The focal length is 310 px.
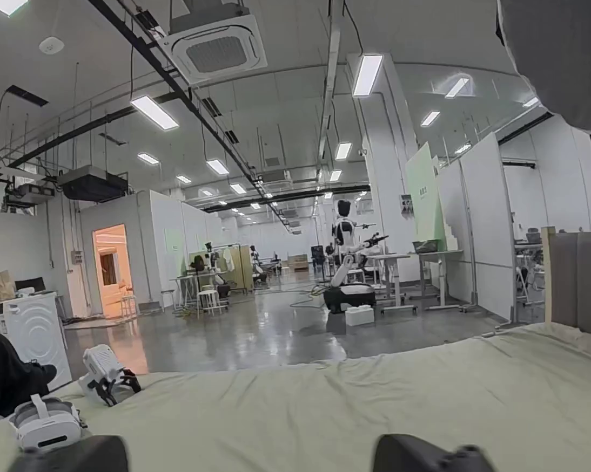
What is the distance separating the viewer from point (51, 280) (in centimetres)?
582.2

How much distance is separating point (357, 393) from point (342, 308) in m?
3.337

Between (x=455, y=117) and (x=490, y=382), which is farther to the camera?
(x=455, y=117)

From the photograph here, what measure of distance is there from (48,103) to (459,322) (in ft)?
25.420

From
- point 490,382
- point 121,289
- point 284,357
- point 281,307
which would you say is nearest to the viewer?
point 490,382

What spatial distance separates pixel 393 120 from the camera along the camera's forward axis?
19.658 feet

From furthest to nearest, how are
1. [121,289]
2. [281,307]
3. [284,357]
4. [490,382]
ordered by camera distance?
[121,289], [281,307], [284,357], [490,382]

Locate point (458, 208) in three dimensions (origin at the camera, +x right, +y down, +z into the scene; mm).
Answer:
(2022, -415, 3534)

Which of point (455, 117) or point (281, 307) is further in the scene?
point (455, 117)

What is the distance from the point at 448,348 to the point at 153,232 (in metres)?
6.790

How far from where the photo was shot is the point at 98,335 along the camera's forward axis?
4.405 metres

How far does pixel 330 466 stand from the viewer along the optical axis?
0.417m

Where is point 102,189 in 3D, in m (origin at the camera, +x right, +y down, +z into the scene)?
(-4.372, -1.286, 6.173)

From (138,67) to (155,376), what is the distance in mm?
5132

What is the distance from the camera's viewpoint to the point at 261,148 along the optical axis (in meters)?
7.998

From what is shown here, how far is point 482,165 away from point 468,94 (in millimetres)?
5165

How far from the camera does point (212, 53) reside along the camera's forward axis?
3.084 m

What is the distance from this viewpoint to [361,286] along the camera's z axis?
4.087 metres

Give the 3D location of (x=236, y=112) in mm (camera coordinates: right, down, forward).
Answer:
(-1307, -3033, 7028)

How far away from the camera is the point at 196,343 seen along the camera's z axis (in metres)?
3.394

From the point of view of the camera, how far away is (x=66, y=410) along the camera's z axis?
516 millimetres

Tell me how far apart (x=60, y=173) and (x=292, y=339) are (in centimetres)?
667.1

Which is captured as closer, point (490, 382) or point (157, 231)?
point (490, 382)
